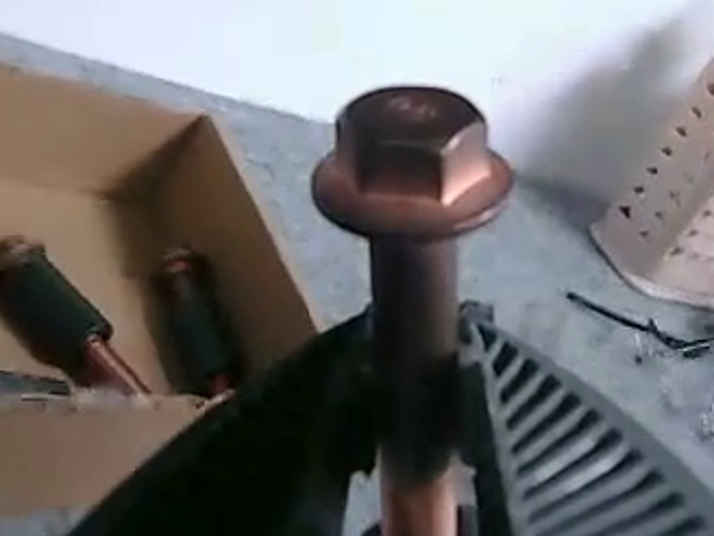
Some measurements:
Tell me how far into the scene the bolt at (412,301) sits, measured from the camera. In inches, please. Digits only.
4.2
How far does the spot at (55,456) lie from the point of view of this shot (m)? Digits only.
0.258
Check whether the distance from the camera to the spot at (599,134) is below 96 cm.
yes
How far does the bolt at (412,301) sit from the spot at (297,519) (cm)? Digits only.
2.6
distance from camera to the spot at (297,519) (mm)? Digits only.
95
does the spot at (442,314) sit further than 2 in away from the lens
yes
